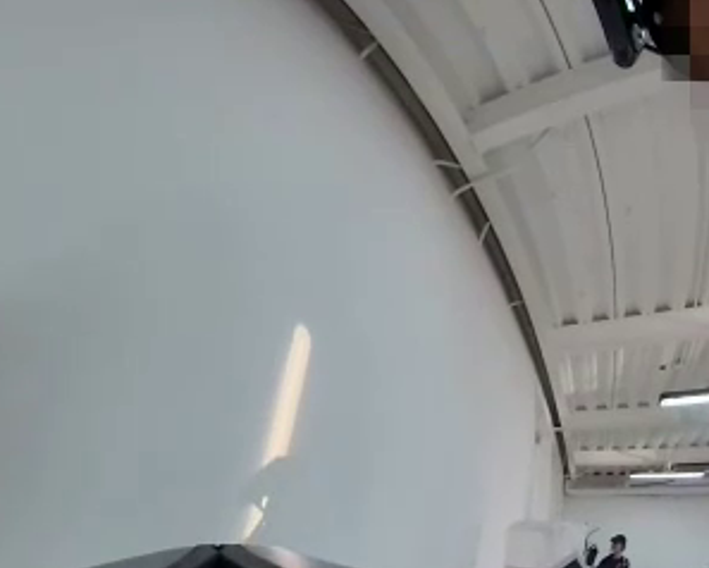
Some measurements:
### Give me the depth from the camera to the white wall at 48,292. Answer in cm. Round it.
Roughly 31 centimeters.

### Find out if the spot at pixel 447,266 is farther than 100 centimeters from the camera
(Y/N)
Y

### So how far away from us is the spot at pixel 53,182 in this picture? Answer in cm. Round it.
Close to 35 centimeters.

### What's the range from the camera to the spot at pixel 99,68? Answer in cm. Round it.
Estimated at 46 centimeters.

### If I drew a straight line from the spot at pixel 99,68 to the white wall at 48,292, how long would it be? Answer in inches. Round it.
Around 16 inches, point to point.

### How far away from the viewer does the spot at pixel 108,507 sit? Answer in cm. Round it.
The depth is 29 centimeters.

